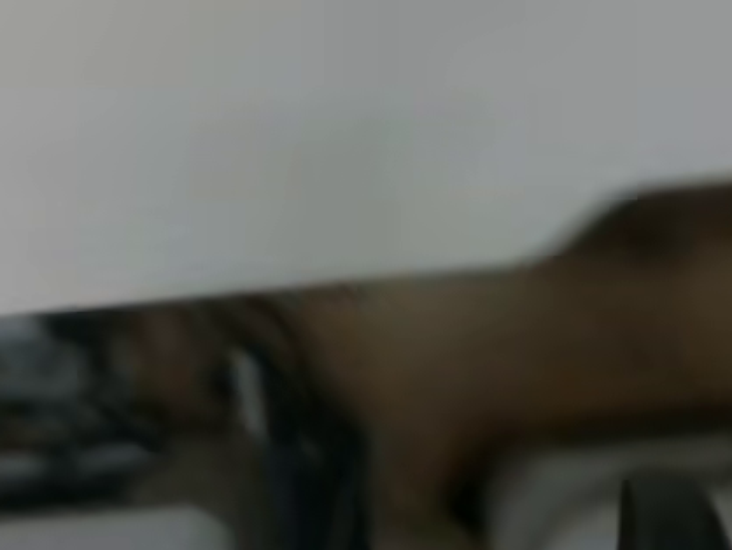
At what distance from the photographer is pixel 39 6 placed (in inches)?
15.36

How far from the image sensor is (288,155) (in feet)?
1.299

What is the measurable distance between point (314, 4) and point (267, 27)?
1.9 centimetres

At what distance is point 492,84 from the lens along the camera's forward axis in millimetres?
397

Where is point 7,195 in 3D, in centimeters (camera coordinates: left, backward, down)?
(12.7, -39.4, -2.8)

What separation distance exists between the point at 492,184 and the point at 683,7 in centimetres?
9.7

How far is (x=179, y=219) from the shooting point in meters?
0.396

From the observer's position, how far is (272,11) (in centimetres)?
39.3

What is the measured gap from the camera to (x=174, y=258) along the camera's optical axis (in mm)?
396

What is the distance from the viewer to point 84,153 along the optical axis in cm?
39.4

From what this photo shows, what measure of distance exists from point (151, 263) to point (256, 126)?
6.3cm

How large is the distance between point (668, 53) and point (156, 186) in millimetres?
195

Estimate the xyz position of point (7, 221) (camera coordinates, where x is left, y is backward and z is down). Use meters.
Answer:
(0.127, -0.394, -0.019)

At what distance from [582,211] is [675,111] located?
51 millimetres

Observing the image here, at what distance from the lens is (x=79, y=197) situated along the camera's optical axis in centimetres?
39.4

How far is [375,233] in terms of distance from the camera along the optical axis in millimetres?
398

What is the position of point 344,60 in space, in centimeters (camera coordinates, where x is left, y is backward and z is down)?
(0.8, -39.5, -7.8)
